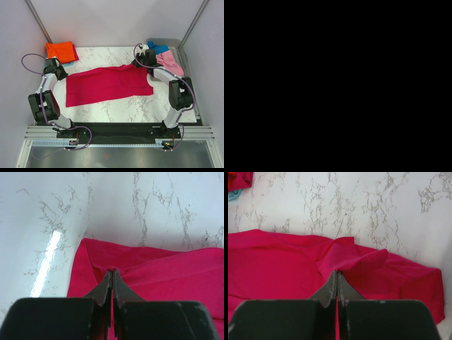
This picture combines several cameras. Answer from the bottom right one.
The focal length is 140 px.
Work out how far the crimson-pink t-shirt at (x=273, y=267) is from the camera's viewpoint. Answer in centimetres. 35.0 cm
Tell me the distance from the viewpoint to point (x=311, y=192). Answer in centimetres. 35.7 cm
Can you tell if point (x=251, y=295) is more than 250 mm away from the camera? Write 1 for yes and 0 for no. 1
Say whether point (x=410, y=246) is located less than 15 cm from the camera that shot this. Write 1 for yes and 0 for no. 0
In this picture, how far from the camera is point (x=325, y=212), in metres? 0.329 m
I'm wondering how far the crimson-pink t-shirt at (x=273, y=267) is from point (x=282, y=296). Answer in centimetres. 8.2 cm
